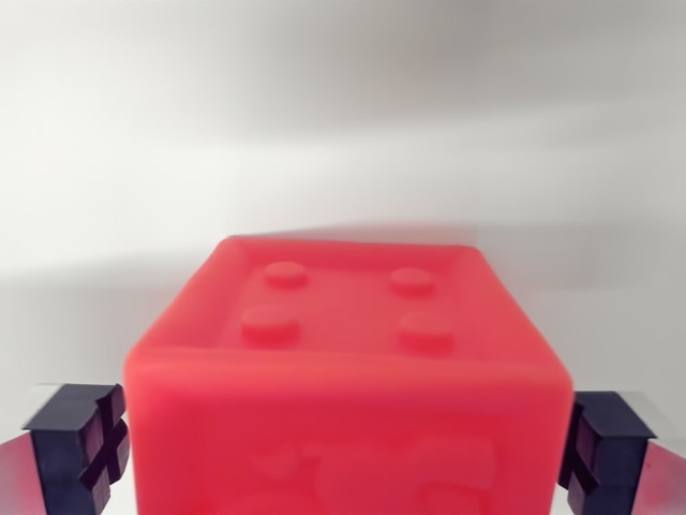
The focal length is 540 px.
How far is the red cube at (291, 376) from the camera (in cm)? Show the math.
True size ≈ 5.5 cm
Edges: (125, 376), (568, 376)
Size in the image = 568 − 125 = 443 px
Depth = focal length × true size ÷ size in the image = 540 × 5.5 ÷ 443 = 6.7 cm
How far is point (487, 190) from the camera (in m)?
0.112
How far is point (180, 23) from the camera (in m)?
0.103
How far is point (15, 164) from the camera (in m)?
0.111
